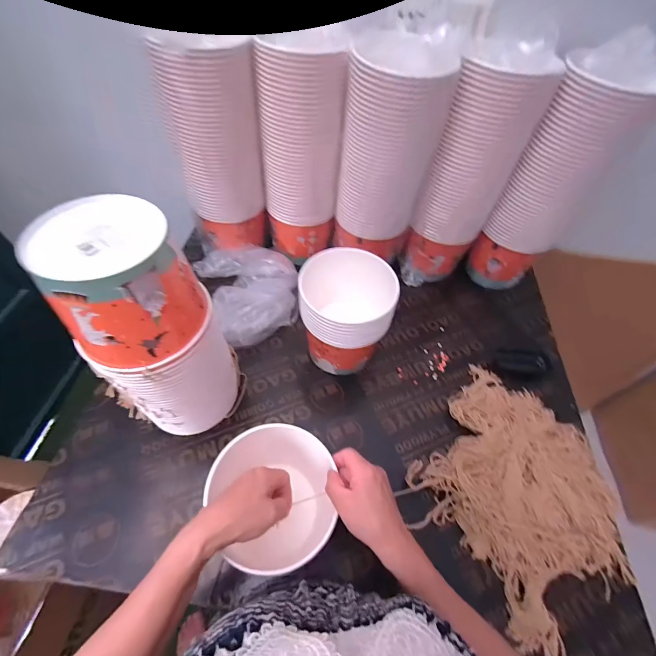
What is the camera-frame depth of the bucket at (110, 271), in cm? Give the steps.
Edges: (64, 203), (173, 355)
Physical span across the line of sight ≈ 21.4 cm
Span in the image = √((173 - 64)² + (355 - 203)²) = 187 px
Focal length ≈ 330 px
Depth = focal length × physical span / span in the image = 330 × 21.4 / 187 = 37.8 cm
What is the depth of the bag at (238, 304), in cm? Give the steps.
Edges: (194, 271), (297, 271)
Physical span across the line of sight ≈ 22.4 cm
Span in the image = 297 - 194 = 103 px
Depth = focal length × physical span / span in the image = 330 × 22.4 / 103 = 71.8 cm
